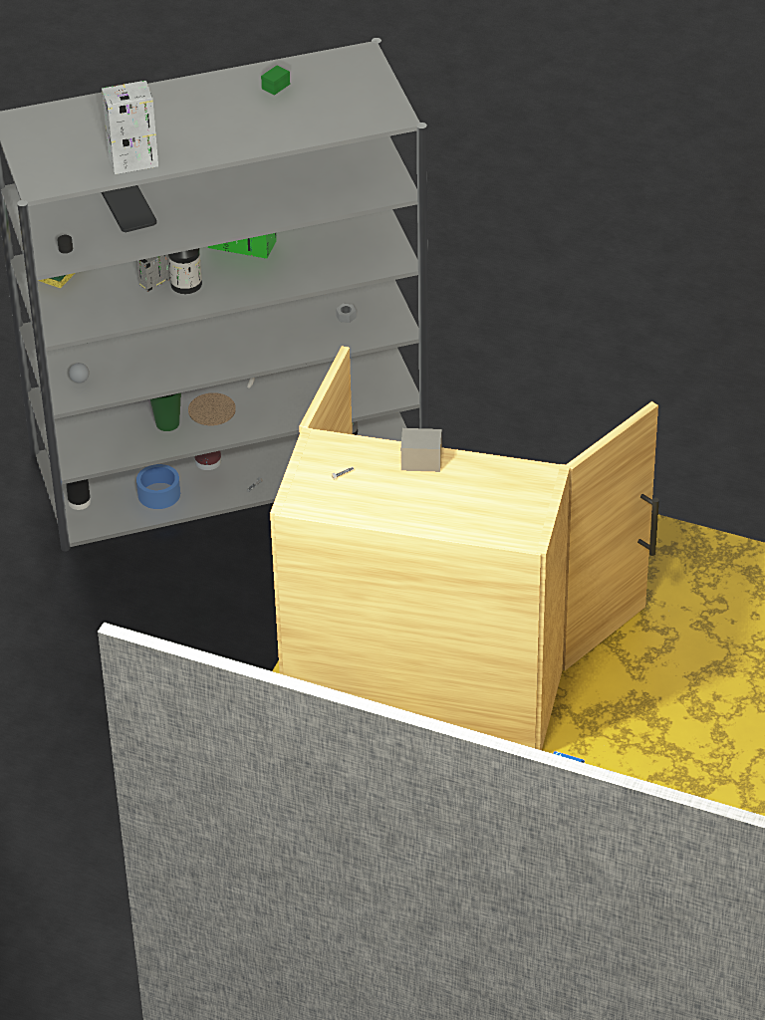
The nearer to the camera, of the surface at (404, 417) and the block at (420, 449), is the block at (420, 449).
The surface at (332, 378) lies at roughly 4.88 m from the camera.
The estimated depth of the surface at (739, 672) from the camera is 5.02 m.
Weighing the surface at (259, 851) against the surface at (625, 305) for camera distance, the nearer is the surface at (259, 851).
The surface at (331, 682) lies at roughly 4.88 m from the camera.
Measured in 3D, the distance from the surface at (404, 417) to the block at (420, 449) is 2.11 m.
